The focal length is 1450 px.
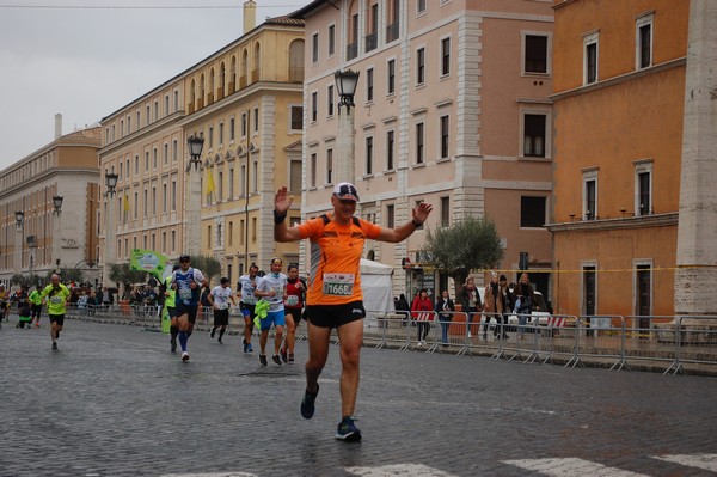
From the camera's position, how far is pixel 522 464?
33.4ft

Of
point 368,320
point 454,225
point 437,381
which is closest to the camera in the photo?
point 437,381

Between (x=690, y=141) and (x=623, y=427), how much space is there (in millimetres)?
23323

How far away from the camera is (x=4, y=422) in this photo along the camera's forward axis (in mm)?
13078

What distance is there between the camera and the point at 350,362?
1201 cm

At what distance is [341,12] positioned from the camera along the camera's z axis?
69312mm

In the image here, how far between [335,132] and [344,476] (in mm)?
60825

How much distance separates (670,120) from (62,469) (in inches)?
1429

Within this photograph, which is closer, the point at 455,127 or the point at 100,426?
the point at 100,426

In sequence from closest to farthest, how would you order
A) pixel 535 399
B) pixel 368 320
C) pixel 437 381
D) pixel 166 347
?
pixel 535 399 < pixel 437 381 < pixel 166 347 < pixel 368 320

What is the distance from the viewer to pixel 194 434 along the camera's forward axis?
12047mm

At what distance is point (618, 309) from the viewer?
151ft

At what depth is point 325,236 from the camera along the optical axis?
40.2 feet

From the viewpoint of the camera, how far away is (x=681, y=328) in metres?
26.2

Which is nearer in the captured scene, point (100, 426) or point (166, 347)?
point (100, 426)

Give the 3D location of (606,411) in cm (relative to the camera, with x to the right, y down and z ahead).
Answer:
(262, 183, 1525)

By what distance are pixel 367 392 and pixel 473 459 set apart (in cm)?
707

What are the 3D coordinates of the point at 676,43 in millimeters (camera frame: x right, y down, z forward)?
(9559, -5847, 43375)

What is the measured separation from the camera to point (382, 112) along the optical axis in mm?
64562

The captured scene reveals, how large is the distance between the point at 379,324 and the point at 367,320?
5.83 feet

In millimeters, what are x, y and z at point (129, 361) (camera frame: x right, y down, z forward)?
(-3907, 2101, 24672)

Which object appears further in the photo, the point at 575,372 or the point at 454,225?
the point at 454,225

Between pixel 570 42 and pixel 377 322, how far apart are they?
15627mm
